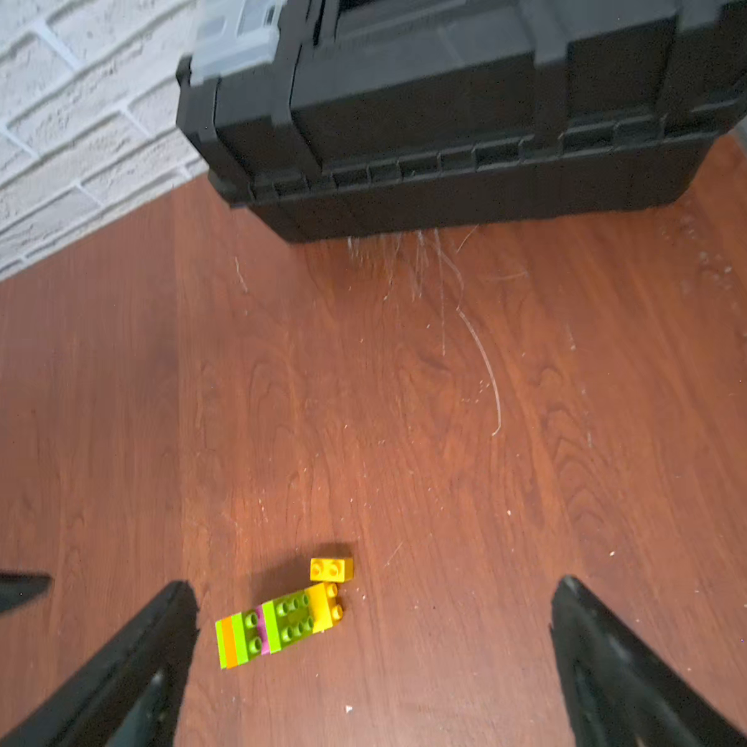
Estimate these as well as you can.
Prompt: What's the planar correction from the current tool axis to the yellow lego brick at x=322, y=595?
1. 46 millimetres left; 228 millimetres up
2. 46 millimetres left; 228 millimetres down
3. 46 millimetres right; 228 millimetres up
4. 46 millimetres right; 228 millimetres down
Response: 2. 46 millimetres left; 228 millimetres down

